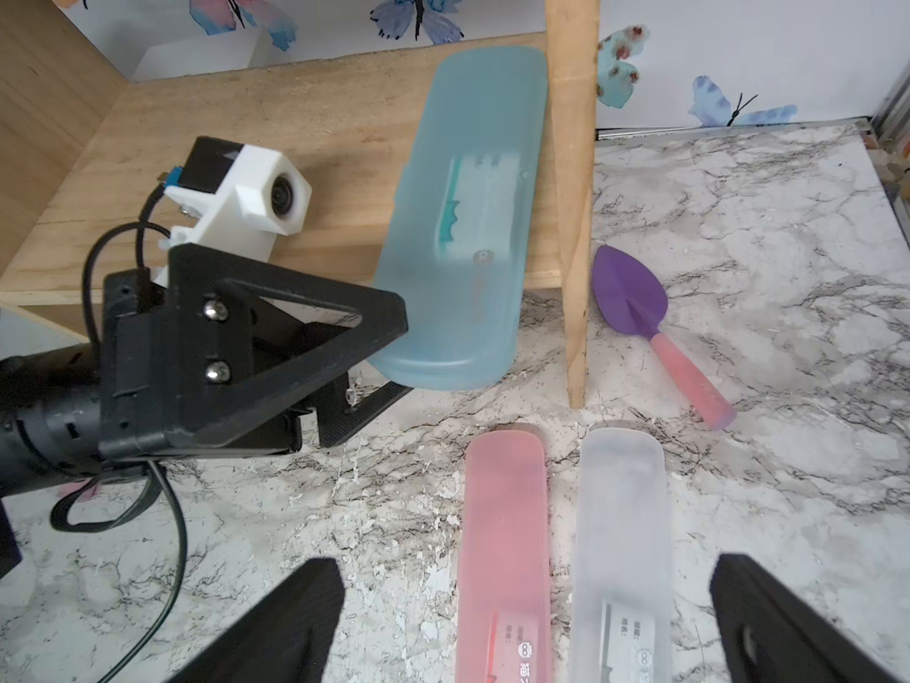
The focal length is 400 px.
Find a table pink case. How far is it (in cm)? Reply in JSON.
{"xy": [502, 526], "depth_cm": 34.3}
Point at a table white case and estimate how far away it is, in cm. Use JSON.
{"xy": [622, 526], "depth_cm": 33.7}
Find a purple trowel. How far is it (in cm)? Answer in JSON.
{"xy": [633, 297], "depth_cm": 43.4}
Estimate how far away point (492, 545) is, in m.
0.339
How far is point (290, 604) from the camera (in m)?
0.080
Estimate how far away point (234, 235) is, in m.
0.209
